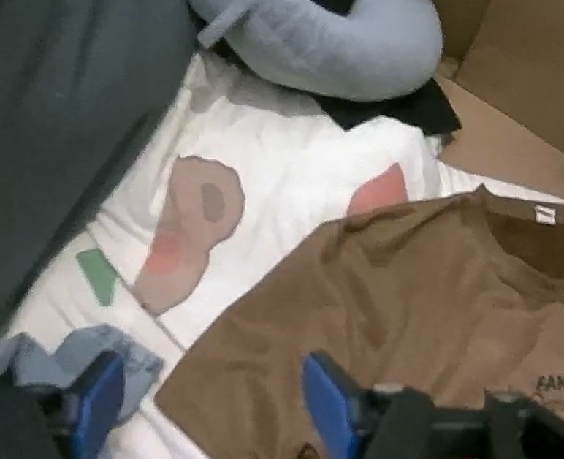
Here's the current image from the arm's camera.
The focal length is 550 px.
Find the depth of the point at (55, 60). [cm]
approximately 34.9 cm
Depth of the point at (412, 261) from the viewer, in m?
approximately 0.493 m
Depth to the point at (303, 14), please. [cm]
approximately 44.1 cm
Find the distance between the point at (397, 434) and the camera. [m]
approximately 0.081 m
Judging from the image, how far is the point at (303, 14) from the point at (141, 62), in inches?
approximately 5.6 in
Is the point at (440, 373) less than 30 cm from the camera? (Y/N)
N
